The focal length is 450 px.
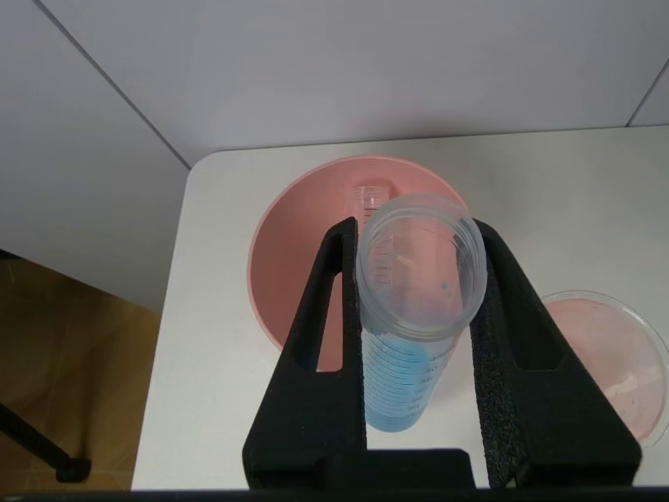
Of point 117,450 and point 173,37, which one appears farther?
point 117,450

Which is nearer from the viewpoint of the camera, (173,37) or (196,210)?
(173,37)

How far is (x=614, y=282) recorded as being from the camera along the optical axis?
32.0cm

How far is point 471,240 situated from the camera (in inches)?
4.08

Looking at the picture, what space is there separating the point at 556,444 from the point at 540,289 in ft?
0.964

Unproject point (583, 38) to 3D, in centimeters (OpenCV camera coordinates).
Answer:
(16.4, -14.0, 28.0)

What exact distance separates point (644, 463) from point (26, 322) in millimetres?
1539

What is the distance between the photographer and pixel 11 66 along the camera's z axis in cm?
33.6

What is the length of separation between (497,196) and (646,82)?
13.5 centimetres

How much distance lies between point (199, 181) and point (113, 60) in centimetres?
12.6

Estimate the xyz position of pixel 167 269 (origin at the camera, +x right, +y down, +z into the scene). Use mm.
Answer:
(-282, 31, 793)

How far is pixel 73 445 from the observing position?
47.14 inches

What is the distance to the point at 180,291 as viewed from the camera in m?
0.392

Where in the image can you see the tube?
[396, 381]

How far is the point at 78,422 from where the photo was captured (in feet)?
3.992

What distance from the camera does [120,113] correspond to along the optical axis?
1.248 feet

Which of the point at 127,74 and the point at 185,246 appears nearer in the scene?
the point at 127,74

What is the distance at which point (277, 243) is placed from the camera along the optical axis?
1.053 ft
